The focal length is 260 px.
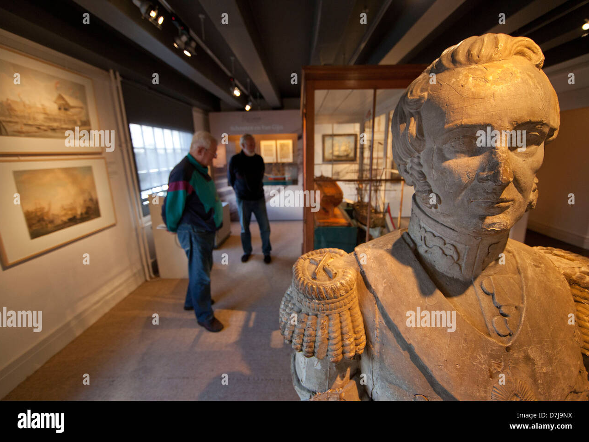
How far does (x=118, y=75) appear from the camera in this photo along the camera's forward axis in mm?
3242

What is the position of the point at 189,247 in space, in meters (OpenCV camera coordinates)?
(-1.04, 0.26, 2.52)

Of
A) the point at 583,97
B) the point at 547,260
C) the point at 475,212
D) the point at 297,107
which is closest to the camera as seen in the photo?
the point at 475,212

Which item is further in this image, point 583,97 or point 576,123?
point 576,123

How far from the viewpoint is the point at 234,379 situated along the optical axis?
7.04ft

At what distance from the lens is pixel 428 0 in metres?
2.06

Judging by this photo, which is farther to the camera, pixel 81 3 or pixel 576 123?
pixel 576 123

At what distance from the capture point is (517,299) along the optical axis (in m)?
0.94

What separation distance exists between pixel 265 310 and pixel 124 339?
1485 mm

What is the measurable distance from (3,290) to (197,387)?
1706 millimetres

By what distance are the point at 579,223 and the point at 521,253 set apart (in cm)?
281

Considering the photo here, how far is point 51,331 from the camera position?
2.39m

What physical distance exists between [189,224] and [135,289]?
6.32 feet

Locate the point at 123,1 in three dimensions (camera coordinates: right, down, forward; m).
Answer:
(-1.40, -1.80, 2.10)

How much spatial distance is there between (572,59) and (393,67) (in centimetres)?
126

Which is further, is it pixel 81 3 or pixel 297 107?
pixel 297 107

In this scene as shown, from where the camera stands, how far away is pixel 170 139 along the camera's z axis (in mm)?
4861

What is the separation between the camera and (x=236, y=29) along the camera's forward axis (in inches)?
97.2

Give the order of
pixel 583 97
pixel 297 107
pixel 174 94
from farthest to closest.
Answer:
pixel 297 107, pixel 174 94, pixel 583 97

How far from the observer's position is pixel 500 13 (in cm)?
196

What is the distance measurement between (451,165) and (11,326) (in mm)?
3204

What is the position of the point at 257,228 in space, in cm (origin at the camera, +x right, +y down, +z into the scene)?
(-92, 19, 635)

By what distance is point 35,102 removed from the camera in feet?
7.48
